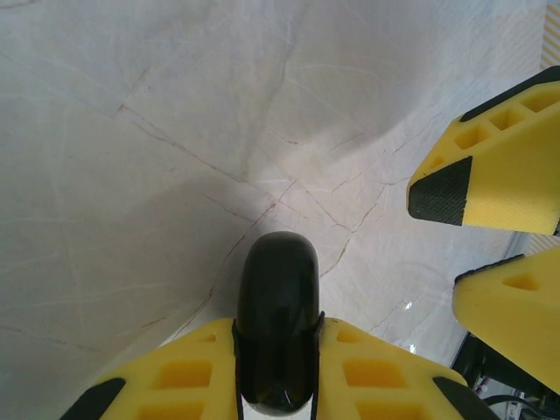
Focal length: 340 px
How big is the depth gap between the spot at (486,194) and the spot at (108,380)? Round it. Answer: The spot at (486,194) sits 6 centimeters further back.
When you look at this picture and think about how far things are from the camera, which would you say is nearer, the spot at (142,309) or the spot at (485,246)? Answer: The spot at (142,309).
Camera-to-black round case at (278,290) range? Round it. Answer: I'd estimate 8 centimeters.
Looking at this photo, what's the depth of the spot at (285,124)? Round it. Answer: It's about 12 centimeters away.
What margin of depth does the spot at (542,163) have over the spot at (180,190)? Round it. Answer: Something like 2 centimeters.
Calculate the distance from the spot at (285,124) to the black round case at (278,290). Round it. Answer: About 6 centimeters apart.
